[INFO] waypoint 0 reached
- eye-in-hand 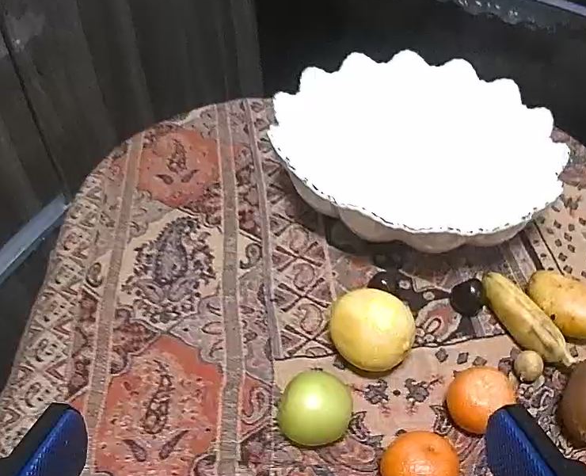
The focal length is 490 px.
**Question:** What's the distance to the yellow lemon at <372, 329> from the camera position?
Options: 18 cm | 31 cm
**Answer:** 31 cm

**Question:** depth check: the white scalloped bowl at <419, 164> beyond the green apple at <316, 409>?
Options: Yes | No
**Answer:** Yes

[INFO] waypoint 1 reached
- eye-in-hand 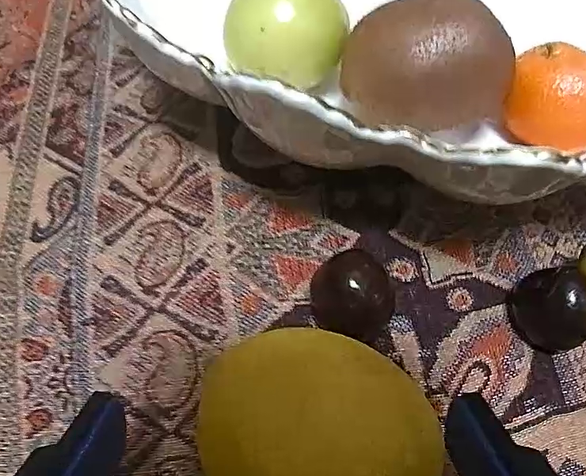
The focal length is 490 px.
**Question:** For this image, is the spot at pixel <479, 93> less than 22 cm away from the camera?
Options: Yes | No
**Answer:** Yes

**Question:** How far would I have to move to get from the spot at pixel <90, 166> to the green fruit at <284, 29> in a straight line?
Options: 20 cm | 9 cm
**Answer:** 9 cm

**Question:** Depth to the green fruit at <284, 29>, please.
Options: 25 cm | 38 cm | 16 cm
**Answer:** 16 cm

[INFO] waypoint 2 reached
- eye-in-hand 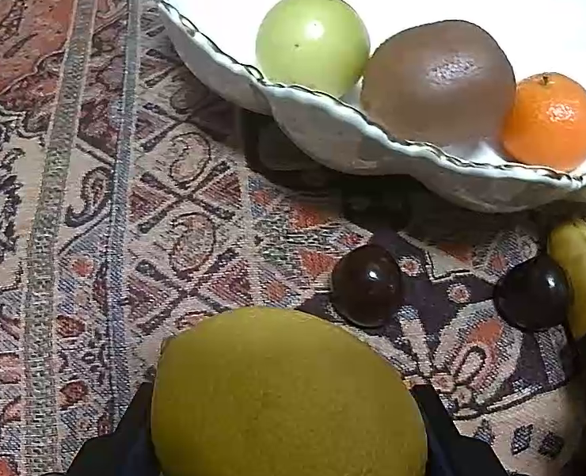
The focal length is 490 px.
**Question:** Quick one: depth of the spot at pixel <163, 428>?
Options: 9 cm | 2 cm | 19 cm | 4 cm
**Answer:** 9 cm

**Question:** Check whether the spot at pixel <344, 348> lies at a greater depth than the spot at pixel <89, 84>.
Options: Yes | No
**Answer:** No

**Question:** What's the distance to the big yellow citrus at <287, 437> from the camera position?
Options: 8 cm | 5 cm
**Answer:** 8 cm

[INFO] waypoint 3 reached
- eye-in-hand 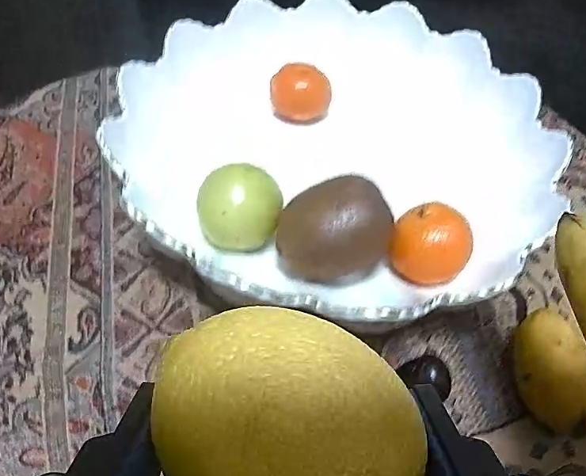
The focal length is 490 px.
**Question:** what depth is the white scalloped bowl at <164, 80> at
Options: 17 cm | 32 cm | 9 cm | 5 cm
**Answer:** 32 cm

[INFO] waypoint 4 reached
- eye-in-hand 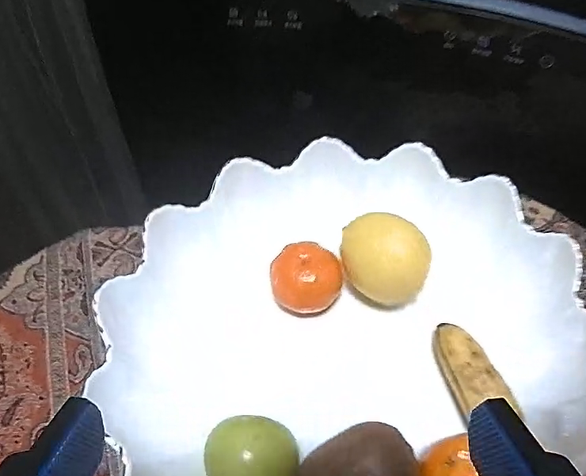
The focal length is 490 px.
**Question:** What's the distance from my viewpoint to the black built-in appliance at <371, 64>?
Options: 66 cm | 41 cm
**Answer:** 41 cm

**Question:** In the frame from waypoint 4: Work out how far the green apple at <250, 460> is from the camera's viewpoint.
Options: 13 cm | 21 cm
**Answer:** 21 cm

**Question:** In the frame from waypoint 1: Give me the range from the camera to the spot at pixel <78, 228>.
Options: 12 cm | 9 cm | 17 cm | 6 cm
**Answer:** 17 cm

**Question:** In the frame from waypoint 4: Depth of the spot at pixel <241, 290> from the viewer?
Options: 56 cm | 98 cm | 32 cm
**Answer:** 32 cm

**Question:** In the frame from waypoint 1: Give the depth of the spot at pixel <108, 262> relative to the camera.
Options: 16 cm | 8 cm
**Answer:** 16 cm

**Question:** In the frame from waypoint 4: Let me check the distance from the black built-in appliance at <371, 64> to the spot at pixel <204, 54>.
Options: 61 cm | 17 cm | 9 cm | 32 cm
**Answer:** 17 cm

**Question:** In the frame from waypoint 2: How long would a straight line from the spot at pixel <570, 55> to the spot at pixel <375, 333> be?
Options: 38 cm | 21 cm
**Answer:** 21 cm

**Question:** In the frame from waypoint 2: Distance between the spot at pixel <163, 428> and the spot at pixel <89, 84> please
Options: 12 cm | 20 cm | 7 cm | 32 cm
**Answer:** 20 cm

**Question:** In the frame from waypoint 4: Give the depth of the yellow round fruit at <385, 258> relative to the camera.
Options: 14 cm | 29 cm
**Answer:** 29 cm

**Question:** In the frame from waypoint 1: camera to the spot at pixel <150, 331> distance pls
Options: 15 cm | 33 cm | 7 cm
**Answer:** 15 cm

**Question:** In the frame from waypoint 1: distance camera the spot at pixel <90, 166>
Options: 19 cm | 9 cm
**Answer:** 19 cm

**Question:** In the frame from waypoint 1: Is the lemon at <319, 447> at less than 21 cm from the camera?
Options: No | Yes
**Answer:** Yes

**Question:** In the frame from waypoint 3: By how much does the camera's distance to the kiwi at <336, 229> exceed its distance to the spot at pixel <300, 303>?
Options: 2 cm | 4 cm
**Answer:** 4 cm

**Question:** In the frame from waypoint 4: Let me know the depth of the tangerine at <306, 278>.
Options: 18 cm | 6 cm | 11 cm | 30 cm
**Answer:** 30 cm

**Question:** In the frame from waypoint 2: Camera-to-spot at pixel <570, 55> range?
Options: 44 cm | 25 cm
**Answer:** 25 cm

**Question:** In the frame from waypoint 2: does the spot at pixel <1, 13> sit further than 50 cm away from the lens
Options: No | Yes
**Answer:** No

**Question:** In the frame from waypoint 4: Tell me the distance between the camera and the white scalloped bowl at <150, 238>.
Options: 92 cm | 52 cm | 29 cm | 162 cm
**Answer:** 29 cm

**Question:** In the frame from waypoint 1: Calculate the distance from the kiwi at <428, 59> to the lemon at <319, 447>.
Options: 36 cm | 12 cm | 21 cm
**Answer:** 12 cm

